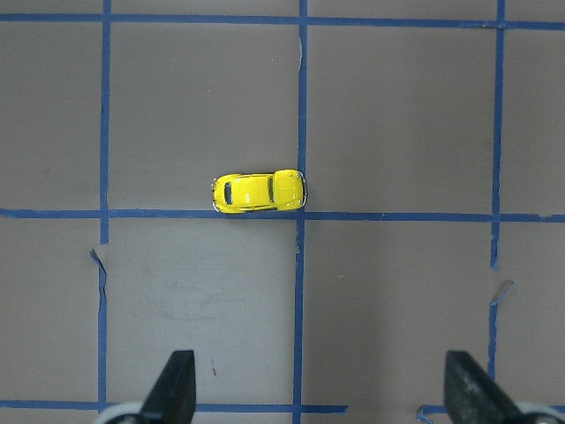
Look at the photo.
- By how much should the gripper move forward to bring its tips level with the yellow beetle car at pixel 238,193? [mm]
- 311 millimetres from the fingertips.
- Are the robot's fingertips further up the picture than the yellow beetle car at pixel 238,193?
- No.
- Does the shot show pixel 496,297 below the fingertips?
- No.
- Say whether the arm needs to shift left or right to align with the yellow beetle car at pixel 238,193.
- Left, that's it.
